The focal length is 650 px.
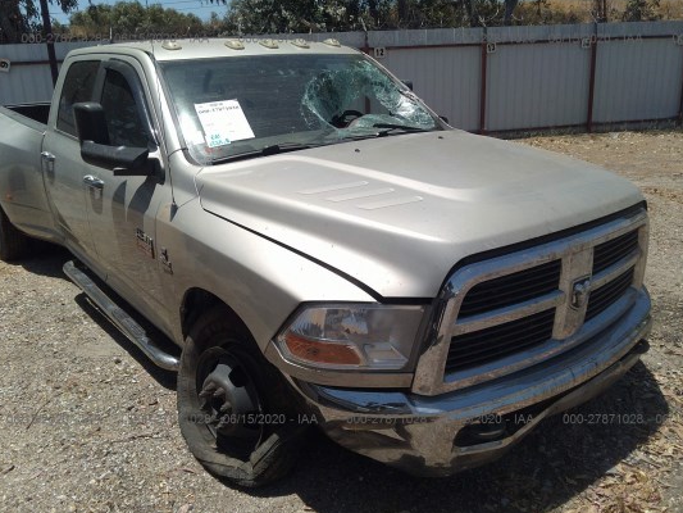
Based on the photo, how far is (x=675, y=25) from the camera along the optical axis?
47.0 ft

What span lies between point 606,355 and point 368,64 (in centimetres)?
255

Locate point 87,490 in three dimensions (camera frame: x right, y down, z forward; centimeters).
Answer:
(-116, 107, 296)

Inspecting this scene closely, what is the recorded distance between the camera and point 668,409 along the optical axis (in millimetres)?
3423

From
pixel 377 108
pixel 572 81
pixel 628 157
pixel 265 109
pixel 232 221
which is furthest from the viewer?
pixel 572 81

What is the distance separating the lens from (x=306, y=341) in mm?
2319

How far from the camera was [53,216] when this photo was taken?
4.88 meters

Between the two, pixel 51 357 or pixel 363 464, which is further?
pixel 51 357

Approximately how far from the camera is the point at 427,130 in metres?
4.00

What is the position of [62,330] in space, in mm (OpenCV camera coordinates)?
(-2040, 538, 4754)

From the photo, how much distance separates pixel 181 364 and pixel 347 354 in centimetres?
120

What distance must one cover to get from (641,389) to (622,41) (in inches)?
503

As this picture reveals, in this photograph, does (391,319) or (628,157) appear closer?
(391,319)

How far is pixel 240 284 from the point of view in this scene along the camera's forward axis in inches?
102

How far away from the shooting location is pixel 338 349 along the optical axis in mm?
2284

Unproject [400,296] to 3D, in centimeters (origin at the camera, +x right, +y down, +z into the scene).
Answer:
(20, 14, 224)

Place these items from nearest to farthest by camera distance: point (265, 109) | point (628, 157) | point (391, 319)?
point (391, 319) < point (265, 109) < point (628, 157)

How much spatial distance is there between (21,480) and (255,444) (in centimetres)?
116

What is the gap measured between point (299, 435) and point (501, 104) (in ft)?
41.7

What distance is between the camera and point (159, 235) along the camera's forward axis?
3.19 m

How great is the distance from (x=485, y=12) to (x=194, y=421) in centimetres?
2311

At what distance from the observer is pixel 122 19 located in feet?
132

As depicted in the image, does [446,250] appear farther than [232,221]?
No
